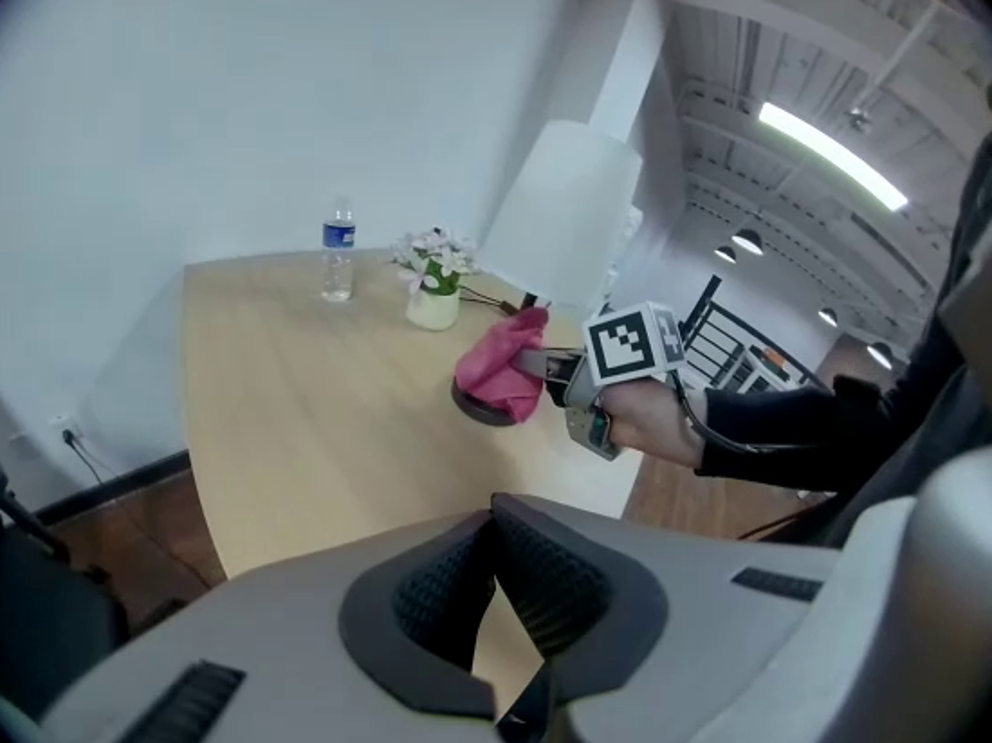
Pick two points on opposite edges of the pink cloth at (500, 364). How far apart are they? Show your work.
Real size ~ 13.1 cm
Edges: (497, 413), (503, 319)
Size in pixels = sqrt((503 - 497)**2 + (413 - 319)**2) = 94 px
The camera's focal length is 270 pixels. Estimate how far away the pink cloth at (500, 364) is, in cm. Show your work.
Depth = focal length * real size / size in pixels = 270 * 13.1 / 94 = 37.6 cm
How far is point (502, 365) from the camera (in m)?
0.351
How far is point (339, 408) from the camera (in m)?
0.330
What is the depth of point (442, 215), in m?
1.040
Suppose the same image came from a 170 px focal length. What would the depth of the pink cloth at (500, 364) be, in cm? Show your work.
Depth = focal length * real size / size in pixels = 170 * 13.1 / 94 = 23.7 cm
